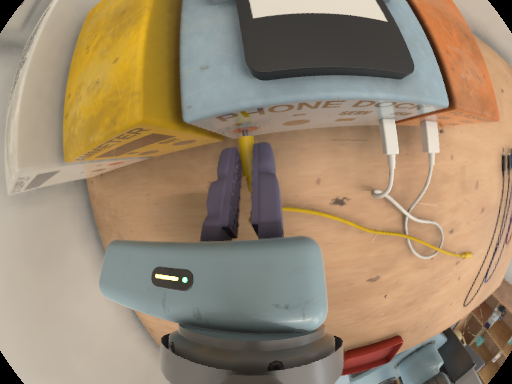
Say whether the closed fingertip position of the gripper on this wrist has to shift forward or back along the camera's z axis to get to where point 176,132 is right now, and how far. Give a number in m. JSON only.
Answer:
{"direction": "back", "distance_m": 0.031}

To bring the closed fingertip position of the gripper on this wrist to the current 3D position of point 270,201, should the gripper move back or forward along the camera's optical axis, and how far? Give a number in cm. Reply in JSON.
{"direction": "back", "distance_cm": 3.5}

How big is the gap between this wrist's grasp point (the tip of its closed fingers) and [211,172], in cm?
6.0

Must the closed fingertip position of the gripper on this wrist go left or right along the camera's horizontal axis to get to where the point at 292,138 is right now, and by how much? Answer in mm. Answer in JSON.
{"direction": "right", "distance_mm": 32}

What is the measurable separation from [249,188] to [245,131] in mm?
38

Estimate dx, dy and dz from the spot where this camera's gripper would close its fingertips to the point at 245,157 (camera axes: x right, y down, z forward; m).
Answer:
(-0.006, 0.004, -0.003)

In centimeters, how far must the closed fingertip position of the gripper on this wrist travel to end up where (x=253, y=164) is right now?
2.0

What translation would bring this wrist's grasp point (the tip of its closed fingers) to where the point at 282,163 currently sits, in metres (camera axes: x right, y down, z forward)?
(0.023, 0.001, 0.035)

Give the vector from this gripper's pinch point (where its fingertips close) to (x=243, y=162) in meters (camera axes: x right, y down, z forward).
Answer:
(-0.007, 0.007, -0.002)

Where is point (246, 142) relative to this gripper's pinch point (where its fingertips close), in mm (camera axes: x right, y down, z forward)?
(-5, -6, -5)

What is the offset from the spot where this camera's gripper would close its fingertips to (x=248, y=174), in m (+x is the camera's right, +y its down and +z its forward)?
(-0.004, 0.014, -0.002)

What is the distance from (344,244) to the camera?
15.6 centimetres

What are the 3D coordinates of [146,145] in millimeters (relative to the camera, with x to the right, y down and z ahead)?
(-69, -29, 98)

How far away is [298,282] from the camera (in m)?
0.048

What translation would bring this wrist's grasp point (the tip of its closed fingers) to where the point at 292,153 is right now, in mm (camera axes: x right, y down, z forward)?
(32, -7, 32)

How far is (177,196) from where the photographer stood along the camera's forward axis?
0.171 metres

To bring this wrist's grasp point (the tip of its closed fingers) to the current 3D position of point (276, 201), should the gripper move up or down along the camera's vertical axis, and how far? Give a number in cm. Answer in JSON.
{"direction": "down", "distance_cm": 3.0}

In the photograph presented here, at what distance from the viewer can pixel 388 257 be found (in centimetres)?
15.2
